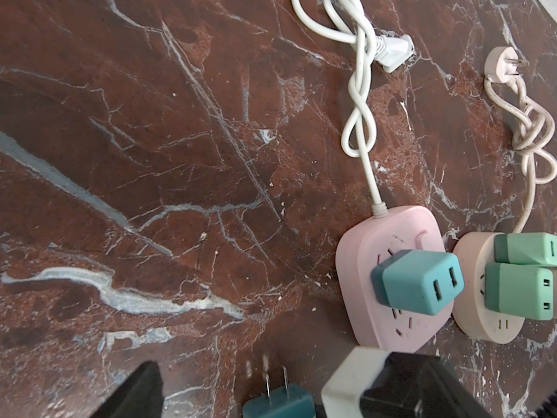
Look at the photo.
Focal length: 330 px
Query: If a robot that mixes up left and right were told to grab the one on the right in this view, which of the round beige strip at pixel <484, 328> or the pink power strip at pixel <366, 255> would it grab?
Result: the pink power strip
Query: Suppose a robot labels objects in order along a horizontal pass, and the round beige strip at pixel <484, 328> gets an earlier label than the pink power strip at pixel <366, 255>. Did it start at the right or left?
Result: right
